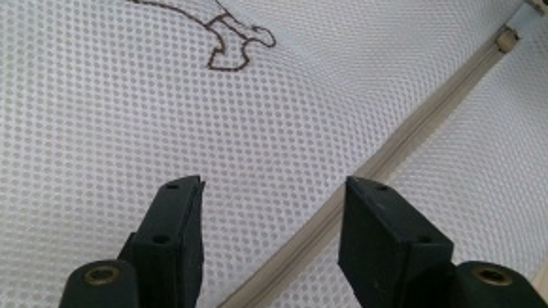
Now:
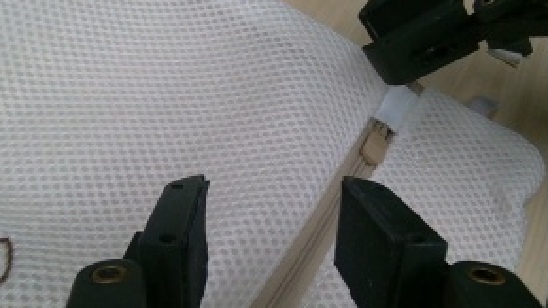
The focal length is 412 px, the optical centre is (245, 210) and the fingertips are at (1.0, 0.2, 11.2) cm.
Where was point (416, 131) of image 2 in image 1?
[533, 42]
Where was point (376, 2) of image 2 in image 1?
out of view
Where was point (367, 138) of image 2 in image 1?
[487, 50]
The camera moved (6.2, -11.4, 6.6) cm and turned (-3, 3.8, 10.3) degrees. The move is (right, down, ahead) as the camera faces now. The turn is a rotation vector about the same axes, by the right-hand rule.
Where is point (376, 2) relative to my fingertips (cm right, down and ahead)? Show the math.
Match in image 1: out of view, so can't triangulate
Estimated depth ~ 18.6 cm
Right of the camera = (x - centre x) * depth / focal length = (376 - 245) * 18.6 / 412 = 5.9 cm
Down from the camera = (y - centre y) * depth / focal length = (2 - 210) * 18.6 / 412 = -9.4 cm
Offset = (right, down, depth) - fingertips = (5.9, -9.4, 18.6) - (1.0, 0.2, 11.2) = (4.9, -9.6, 7.4) cm
Between the fingers? no
